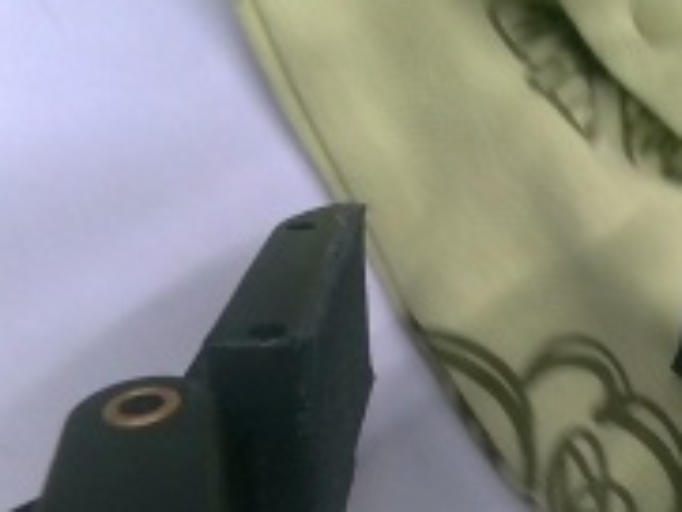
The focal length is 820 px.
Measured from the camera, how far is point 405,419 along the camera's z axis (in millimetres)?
117

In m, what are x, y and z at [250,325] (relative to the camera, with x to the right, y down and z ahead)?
(-0.008, 0.007, 0.081)

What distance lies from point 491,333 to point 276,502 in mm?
49

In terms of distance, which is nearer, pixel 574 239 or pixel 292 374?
pixel 292 374

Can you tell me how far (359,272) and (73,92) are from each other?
0.183 feet

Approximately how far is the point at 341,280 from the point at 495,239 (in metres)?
0.039

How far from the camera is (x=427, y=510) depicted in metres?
0.113

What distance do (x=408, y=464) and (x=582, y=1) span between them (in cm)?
7.4

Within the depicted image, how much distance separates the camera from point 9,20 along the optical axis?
0.440 ft

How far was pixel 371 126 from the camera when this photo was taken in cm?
12.9

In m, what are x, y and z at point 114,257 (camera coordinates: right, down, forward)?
(-0.031, 0.001, 0.124)

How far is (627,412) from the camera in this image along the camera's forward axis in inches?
4.22

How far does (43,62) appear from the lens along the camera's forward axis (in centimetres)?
13.2

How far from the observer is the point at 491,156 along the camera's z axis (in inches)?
4.98

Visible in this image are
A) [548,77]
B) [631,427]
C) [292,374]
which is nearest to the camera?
[292,374]

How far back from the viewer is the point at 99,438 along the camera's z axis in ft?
0.243

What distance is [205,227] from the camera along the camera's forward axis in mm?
125

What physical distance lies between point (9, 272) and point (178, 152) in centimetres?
2.9

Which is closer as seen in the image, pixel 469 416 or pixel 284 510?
pixel 284 510

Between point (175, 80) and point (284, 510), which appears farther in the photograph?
point (175, 80)

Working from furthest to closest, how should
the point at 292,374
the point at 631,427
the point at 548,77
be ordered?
1. the point at 548,77
2. the point at 631,427
3. the point at 292,374

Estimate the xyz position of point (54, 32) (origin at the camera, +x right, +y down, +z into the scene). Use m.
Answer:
(-0.041, -0.033, 0.134)

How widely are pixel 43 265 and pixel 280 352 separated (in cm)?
5.9
